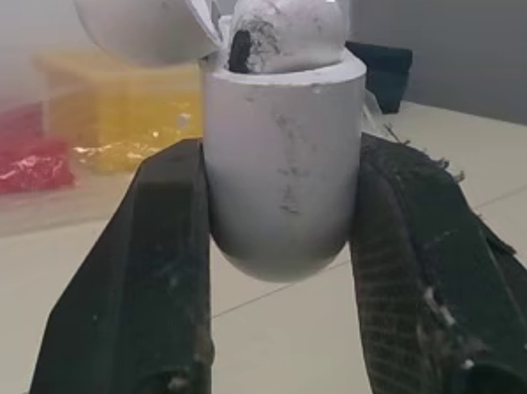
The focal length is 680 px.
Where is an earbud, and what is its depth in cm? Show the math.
Pixel: (286, 21)
Endpoints: (231, 20), (344, 20)
Apparent size = 344 − 231 = 113 px
True size ≈ 1.4 cm
Distance from the camera = focal length × true size / apparent size = 680 × 1.4 / 113 = 8.4 cm
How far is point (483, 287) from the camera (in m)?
0.063
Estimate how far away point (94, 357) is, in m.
0.060
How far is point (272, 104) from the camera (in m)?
0.078
